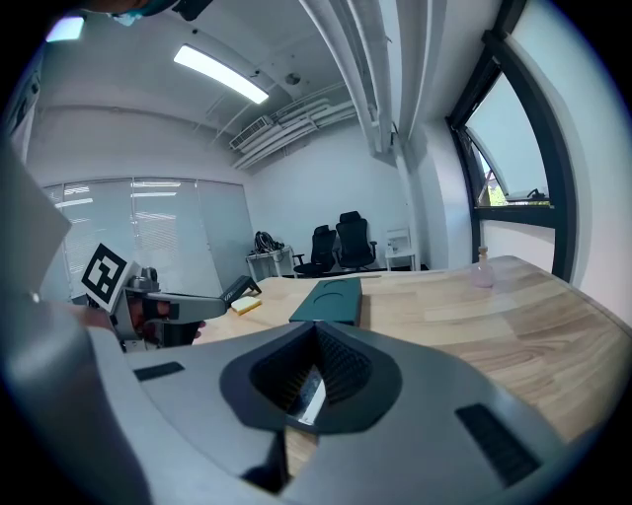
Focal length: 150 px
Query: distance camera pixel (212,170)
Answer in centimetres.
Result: It's 240.6 cm away.
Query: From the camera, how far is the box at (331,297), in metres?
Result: The depth is 0.396 m.
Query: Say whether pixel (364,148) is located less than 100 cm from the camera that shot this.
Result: no
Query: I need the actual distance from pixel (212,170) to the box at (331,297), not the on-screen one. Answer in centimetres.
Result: Just about 337.2 cm.
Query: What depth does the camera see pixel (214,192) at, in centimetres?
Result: About 247.7 cm from the camera.
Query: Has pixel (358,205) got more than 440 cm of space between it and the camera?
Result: no
